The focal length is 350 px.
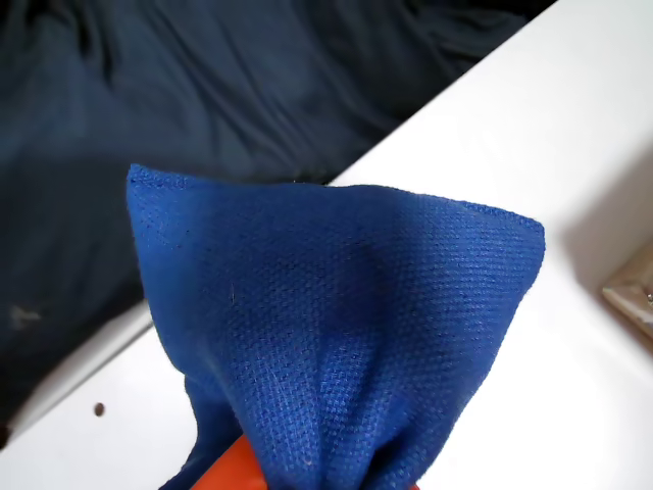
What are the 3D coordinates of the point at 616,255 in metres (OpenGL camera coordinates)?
(0.126, -0.002, -0.152)

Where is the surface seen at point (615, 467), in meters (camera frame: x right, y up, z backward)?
(0.118, -0.087, -0.139)

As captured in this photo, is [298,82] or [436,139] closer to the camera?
[436,139]

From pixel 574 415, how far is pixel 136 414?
0.208m

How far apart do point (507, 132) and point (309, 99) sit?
165mm

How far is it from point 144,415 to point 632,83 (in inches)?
11.44

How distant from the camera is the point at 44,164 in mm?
229

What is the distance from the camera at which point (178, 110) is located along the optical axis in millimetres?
243

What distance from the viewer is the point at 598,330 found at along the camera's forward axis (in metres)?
0.149

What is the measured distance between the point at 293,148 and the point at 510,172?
170 millimetres

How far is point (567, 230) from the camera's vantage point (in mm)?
158

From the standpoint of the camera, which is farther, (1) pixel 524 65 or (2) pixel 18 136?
(2) pixel 18 136

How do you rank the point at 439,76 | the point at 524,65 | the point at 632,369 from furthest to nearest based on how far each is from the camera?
the point at 439,76
the point at 524,65
the point at 632,369

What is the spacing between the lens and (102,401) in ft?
0.631

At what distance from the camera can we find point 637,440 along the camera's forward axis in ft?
0.456

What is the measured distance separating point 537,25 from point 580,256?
4.66 inches

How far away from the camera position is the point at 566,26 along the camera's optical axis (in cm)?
17.3

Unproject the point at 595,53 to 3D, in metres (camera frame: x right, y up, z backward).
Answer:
(0.130, 0.095, -0.168)

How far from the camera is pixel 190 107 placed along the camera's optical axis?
9.68 inches

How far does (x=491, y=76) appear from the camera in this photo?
17.7 centimetres

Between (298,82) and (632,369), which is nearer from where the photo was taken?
(632,369)

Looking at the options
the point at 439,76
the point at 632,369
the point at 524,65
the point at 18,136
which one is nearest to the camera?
the point at 632,369

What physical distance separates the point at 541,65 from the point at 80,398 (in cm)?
29.7
